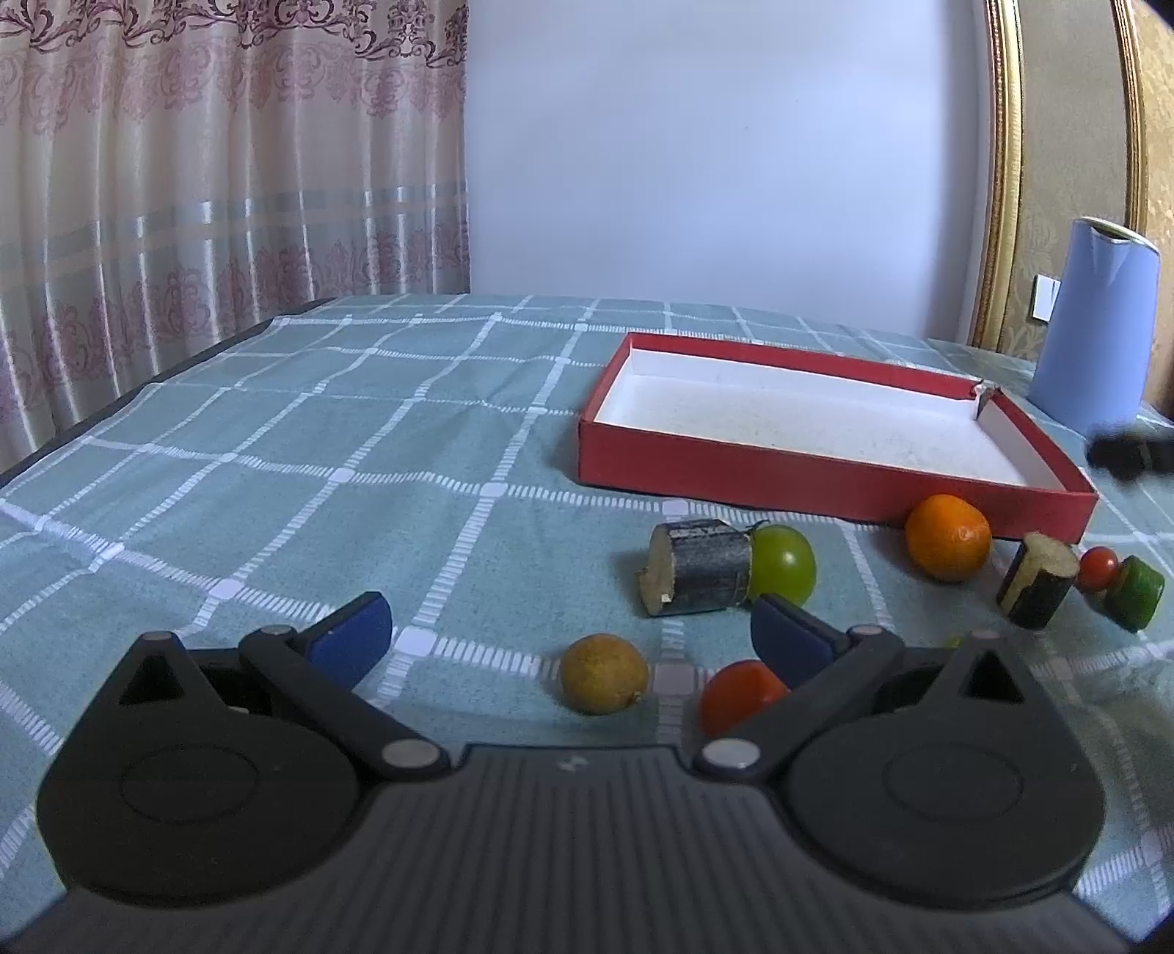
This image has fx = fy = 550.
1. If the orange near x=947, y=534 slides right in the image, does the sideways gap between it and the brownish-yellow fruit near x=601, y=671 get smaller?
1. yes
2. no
2
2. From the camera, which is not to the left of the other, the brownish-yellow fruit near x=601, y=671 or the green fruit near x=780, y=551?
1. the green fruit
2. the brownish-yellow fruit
1
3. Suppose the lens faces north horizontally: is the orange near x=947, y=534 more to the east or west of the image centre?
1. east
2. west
1
